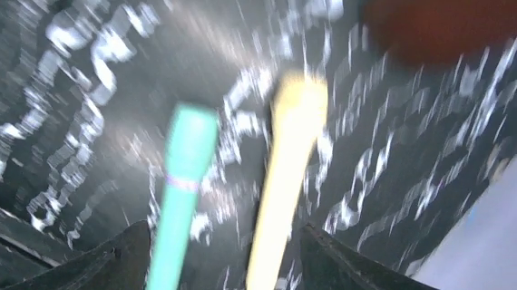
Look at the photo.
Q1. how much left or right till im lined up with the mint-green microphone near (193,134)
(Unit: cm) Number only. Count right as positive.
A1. -2.8

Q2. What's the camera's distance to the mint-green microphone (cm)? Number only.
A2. 30.5

